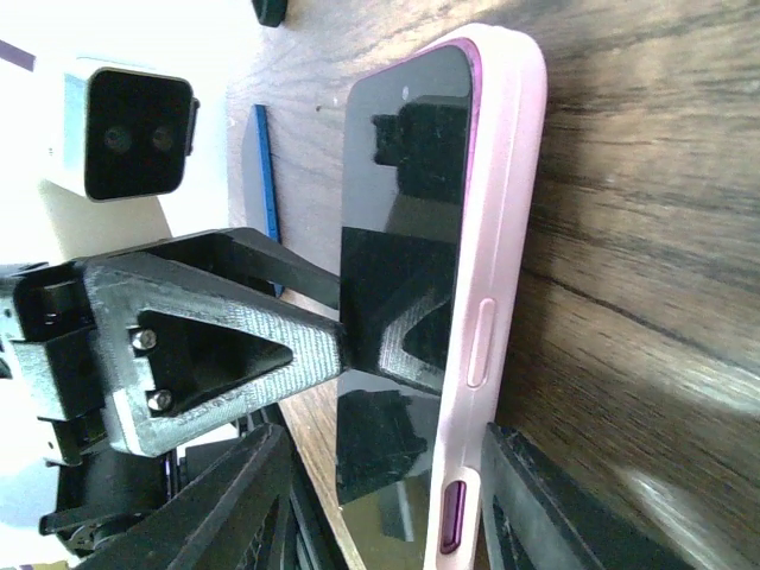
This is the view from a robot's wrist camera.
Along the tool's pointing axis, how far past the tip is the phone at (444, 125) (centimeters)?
I'd say 2.0 centimeters.

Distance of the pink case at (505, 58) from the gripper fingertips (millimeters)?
It's 77 millimeters.

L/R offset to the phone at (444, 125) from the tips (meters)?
0.011 meters right or so.

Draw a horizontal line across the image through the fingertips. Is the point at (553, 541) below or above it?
In the image, the point at (553, 541) is below the fingertips.

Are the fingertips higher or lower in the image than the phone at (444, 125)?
The fingertips are lower in the image.

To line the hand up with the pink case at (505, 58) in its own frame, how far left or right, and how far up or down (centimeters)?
Shift 1.9 centimeters right and 7.3 centimeters up.

